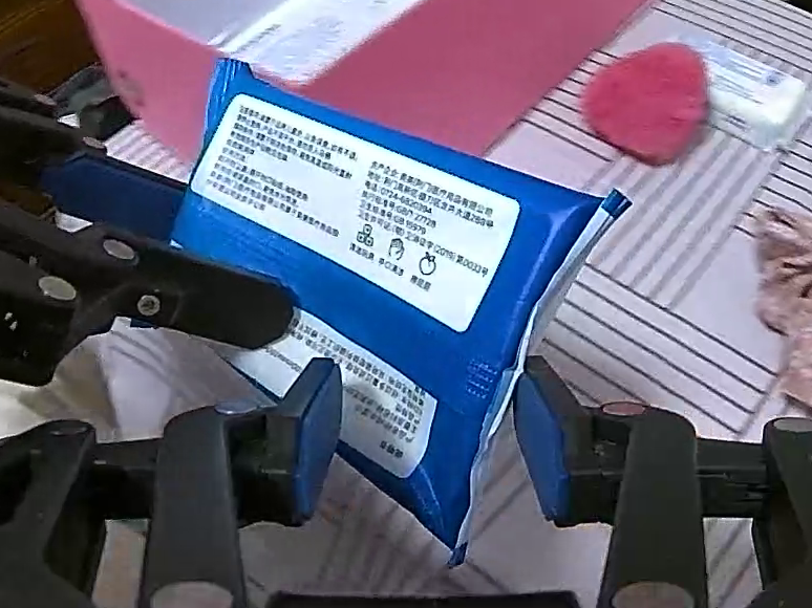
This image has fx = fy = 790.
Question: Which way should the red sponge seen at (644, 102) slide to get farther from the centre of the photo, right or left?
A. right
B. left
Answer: A.

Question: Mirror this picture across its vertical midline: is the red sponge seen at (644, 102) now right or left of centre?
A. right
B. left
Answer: B.

